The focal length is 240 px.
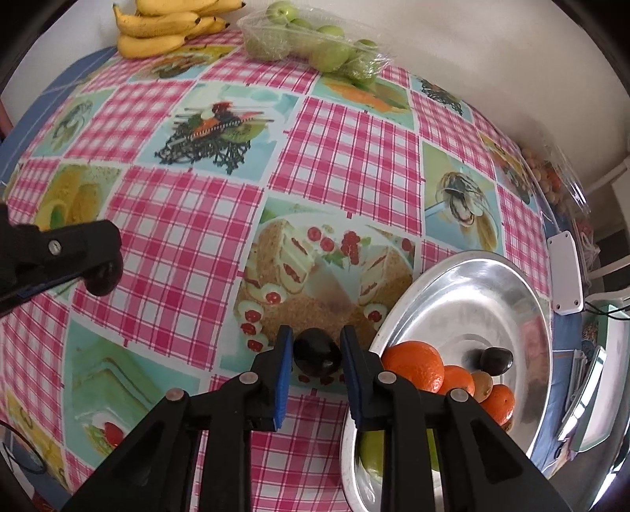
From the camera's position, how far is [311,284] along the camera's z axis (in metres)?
0.150

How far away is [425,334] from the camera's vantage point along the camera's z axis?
15.5cm

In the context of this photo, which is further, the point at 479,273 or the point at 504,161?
the point at 504,161

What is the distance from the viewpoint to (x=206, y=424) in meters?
0.064

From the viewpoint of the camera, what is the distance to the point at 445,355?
0.511 ft

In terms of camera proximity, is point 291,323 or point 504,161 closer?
point 291,323

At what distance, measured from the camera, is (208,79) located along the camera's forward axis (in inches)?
7.19

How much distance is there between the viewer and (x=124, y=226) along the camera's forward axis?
133 millimetres

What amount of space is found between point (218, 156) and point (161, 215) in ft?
0.203

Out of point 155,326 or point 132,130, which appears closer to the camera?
point 155,326

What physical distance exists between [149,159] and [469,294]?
0.935 feet

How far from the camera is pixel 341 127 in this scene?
0.191m

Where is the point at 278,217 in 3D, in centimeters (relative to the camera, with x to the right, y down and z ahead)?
(-2.3, -3.5, 15.6)

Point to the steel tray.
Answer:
(491, 284)

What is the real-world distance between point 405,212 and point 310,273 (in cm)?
9.5

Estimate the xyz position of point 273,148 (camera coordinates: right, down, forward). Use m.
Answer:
(-0.032, -0.096, 0.172)

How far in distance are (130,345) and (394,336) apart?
0.539ft

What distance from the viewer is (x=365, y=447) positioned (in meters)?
0.107
